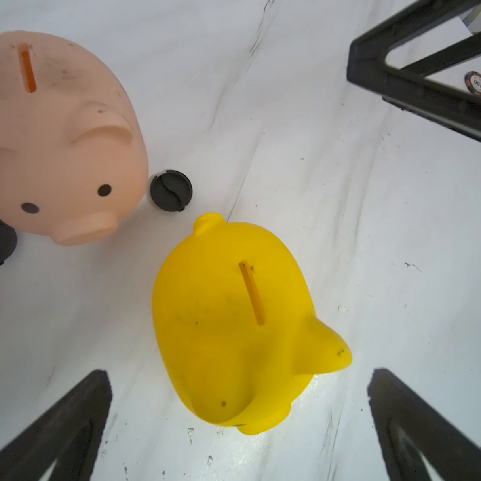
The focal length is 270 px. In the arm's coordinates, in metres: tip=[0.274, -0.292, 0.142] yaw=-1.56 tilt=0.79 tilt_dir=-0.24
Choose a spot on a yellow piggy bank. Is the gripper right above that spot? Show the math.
Yellow piggy bank: pixel (246, 343)
Where the gripper would land: (228, 373)
Error right in the image ≈ 0.009 m
Error up in the image ≈ 0.011 m
Image right, in the arm's axes = (cos(yaw), sin(yaw)) = (cos(-1.56), sin(-1.56)) = (0.011, -1.000)
Image up, in the arm's axes = (-sin(yaw), cos(yaw)) = (1.000, 0.011)
Move = error right × image right + error up × image up = 0.009 × (0.011, -1.000) + 0.011 × (1.000, 0.011) = (0.011, -0.009) m
Goal = tip + move = (0.274, -0.292) + (0.011, -0.009) = (0.285, -0.301) m
Length of the move = √(0.011² + (-0.009)²) = 0.014 m
Lined up (within 0.02 m)? 0.014 < 0.02, so yes
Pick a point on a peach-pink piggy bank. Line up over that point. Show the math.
Peach-pink piggy bank: pixel (41, 134)
Where the gripper would land: (228, 373)
Error right in the image ≈ -0.092 m
Error up in the image ≈ 0.101 m
Image right, in the arm's axes = (cos(yaw), sin(yaw)) = (cos(-1.56), sin(-1.56)) = (0.011, -1.000)
Image up, in the arm's axes = (-sin(yaw), cos(yaw)) = (1.000, 0.011)
Move = error right × image right + error up × image up = -0.092 × (0.011, -1.000) + 0.101 × (1.000, 0.011) = (0.100, 0.093) m
Goal = tip + move = (0.274, -0.292) + (0.100, 0.093) = (0.374, -0.199) m
Length of the move = √(0.100² + 0.093²) = 0.137 m
Lined up before the move (within 0.02 m)? 0.137 ≥ 0.02, so no
